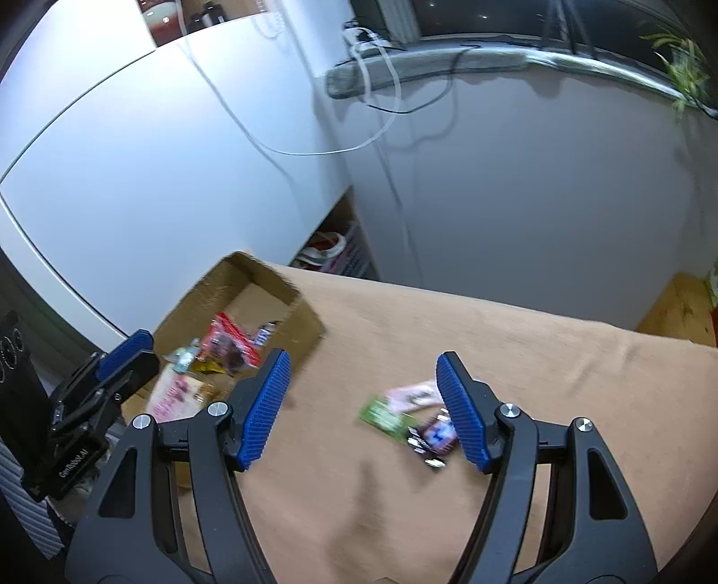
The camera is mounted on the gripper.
Which of these is closer to the viewer: point (505,270) or point (318,91)? point (318,91)
Please compute the straight-line distance between point (191,351) and point (505,270). Give it in inches. Number only. 29.4
distance from point (318,91) to point (272,362)? Give it in inches. Number only. 25.2
